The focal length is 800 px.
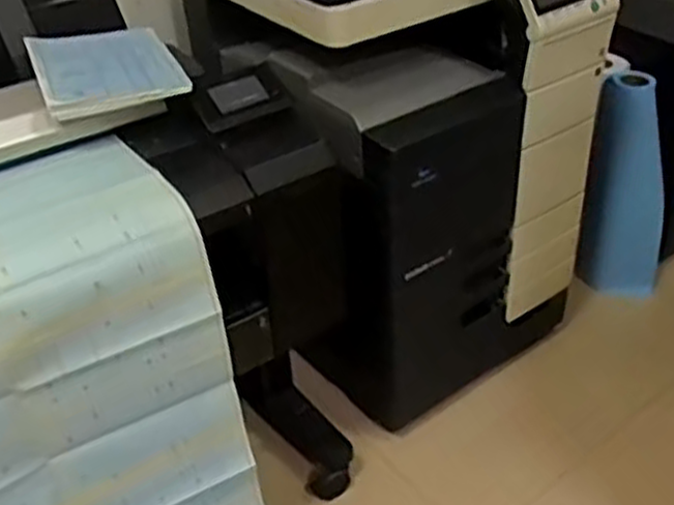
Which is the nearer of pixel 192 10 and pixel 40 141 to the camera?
pixel 40 141

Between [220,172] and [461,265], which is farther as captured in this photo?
[461,265]

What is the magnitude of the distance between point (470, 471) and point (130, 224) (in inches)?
45.51

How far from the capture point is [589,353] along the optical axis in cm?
222.8

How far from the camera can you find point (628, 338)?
223.2cm

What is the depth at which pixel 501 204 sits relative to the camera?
1.80 meters

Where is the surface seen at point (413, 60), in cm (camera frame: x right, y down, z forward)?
(17.8, -44.3, 181.6)

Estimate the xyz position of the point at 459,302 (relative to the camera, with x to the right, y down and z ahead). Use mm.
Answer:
(289, 118, 1862)

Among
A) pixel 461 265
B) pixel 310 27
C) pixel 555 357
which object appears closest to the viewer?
pixel 310 27

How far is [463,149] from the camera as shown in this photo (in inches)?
63.29

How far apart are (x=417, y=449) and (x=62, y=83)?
1182 millimetres

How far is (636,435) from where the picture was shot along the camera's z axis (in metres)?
1.99

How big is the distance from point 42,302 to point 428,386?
1.04 m

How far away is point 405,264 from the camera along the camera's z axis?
67.72 inches

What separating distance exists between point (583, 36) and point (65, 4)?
1.07 m

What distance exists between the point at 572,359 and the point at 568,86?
84.9 cm

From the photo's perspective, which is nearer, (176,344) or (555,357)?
(176,344)

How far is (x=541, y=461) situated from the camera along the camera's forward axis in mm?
2007

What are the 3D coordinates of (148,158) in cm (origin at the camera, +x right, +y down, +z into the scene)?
(-30.5, -15.4, 133.7)

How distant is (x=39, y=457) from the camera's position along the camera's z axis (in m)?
1.24

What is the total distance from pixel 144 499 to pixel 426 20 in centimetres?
108.6

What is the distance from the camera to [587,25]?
1.69 m

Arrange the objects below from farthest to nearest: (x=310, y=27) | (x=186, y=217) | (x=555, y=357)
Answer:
(x=555, y=357) > (x=310, y=27) > (x=186, y=217)
